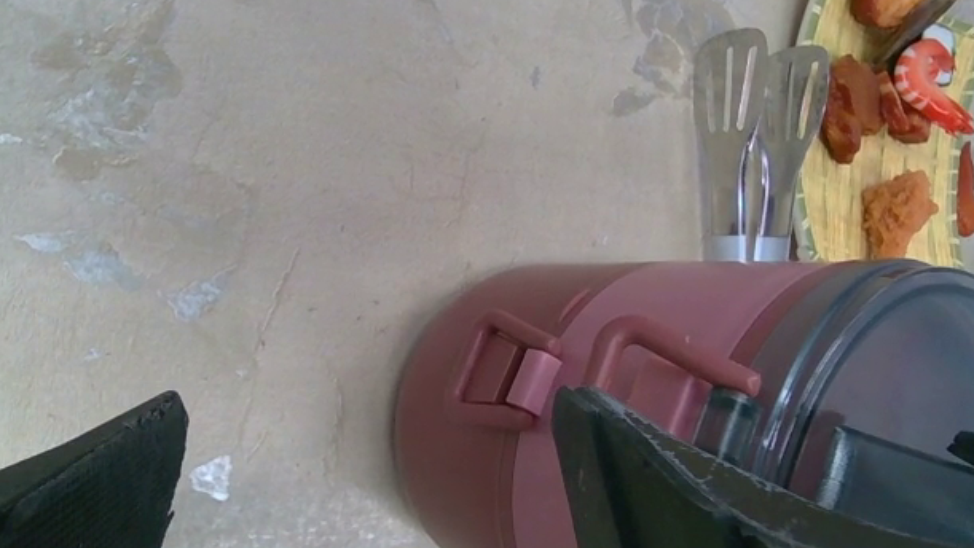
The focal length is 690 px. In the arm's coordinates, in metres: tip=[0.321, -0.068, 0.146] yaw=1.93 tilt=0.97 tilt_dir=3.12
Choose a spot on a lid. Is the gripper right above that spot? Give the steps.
Lid: at (898, 359)
Going straight down, the gripper lands at: (230, 354)
Offset right in the image ≈ 0.122 m
Offset up in the image ≈ 0.007 m
Image right, in the arm's axes = (cos(yaw), sin(yaw)) = (cos(1.93), sin(1.93)) = (-0.352, 0.936)
Image up, in the arm's axes = (-sin(yaw), cos(yaw)) = (-0.936, -0.352)
Move = offset right × image right + offset up × image up = 0.122 × (-0.352, 0.936) + 0.007 × (-0.936, -0.352) = (-0.049, 0.112) m
New position = tip + move = (0.321, -0.068) + (-0.049, 0.112) = (0.272, 0.044) m
Length of the move = √((-0.049)² + 0.112²) = 0.122 m
Lined up (within 0.02 m)? 0.122 ≥ 0.02, so no
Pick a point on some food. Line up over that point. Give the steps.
Food: at (898, 203)
Going straight down, the gripper lands at: (230, 354)
Offset right in the image ≈ 0.426 m
Offset up in the image ≈ 0.090 m
Image right, in the arm's axes = (cos(yaw), sin(yaw)) = (cos(1.93), sin(1.93)) = (-0.352, 0.936)
Image up, in the arm's axes = (-sin(yaw), cos(yaw)) = (-0.936, -0.352)
Move = offset right × image right + offset up × image up = 0.426 × (-0.352, 0.936) + 0.090 × (-0.936, -0.352) = (-0.234, 0.367) m
New position = tip + move = (0.321, -0.068) + (-0.234, 0.367) = (0.087, 0.299) m
Length of the move = √((-0.234)² + 0.367²) = 0.435 m
Lined up to begin with (within 0.02 m)? 0.435 ≥ 0.02, so no
